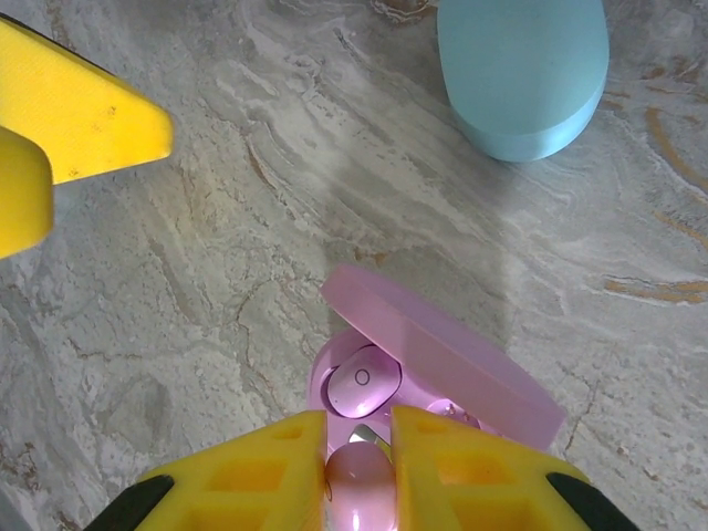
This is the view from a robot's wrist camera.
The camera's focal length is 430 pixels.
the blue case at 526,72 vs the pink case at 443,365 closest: The pink case
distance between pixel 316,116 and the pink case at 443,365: 11.3 cm
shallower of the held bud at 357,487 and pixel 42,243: The held bud at 357,487
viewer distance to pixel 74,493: 17.7 cm
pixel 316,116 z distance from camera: 16.1 cm
